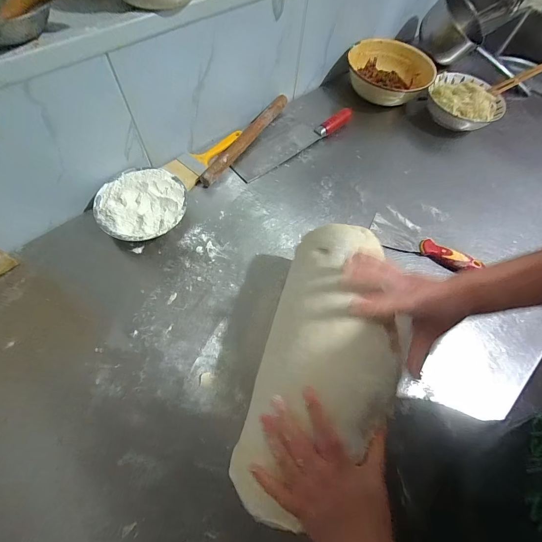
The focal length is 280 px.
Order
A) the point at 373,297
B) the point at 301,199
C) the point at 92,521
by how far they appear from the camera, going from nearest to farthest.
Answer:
the point at 373,297
the point at 92,521
the point at 301,199

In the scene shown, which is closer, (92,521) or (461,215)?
(92,521)

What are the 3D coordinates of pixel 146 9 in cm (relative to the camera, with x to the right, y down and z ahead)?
(-16.9, -35.6, 36.8)

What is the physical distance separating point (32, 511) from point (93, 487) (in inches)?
2.75

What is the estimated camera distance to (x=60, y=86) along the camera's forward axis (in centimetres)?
36.3

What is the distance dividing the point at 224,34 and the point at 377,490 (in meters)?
0.681

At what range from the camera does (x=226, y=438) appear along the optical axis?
15.27 inches

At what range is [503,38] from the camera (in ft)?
3.436

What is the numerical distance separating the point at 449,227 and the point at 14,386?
0.769 meters

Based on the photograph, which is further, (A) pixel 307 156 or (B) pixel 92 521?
(A) pixel 307 156

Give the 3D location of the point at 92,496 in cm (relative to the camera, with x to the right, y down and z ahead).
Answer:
(-21.8, 27.4, 35.0)

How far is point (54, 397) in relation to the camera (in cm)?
39.0

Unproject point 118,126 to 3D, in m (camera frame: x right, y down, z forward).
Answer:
(-0.252, -0.240, 0.454)

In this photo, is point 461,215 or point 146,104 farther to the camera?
point 461,215

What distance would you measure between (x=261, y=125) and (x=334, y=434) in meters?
0.583

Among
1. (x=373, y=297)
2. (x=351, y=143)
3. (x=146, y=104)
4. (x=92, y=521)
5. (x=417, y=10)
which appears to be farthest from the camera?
(x=417, y=10)

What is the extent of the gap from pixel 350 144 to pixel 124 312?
1.871 ft

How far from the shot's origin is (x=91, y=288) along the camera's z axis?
0.463 m

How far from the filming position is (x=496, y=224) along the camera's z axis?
0.589m

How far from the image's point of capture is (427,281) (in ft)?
1.040

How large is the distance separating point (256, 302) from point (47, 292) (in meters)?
0.338

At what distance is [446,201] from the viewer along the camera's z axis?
602 millimetres

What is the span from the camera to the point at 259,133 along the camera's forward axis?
1.997 feet
